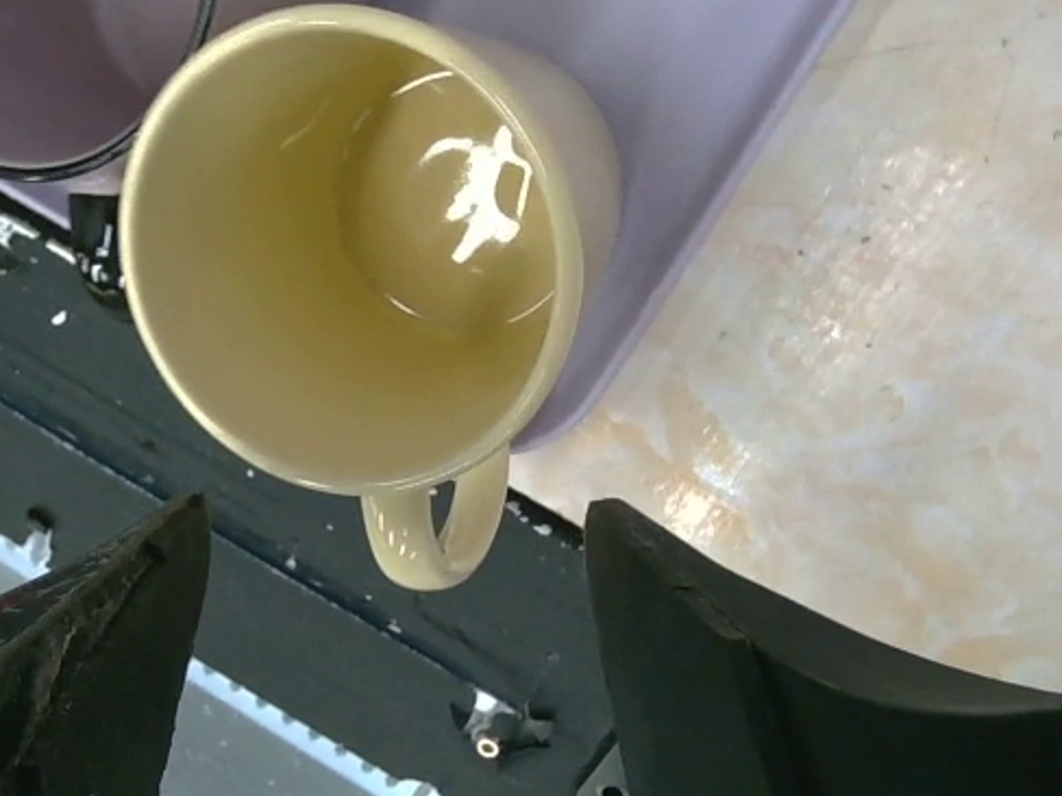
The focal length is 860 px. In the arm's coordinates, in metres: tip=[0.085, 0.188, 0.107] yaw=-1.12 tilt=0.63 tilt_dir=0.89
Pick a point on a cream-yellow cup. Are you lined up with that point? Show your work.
Cream-yellow cup: pixel (355, 235)
Spot straight below the gripper: (398, 509)
Error right in the image ≈ -0.039 m
Error up in the image ≈ 0.036 m
Image right, in the arm's axes = (cos(yaw), sin(yaw)) = (cos(-1.12), sin(-1.12)) = (0.436, -0.900)
Image up, in the arm's axes = (-sin(yaw), cos(yaw)) = (0.900, 0.436)
Move = error right * image right + error up * image up = -0.039 * (0.436, -0.900) + 0.036 * (0.900, 0.436) = (0.015, 0.051) m
New position = tip + move = (0.085, 0.188) + (0.015, 0.051) = (0.100, 0.239) m
Distance to move = sqrt(0.015^2 + 0.051^2) = 0.053 m
Lined up (within 0.02 m)? 0.053 >= 0.02, so no
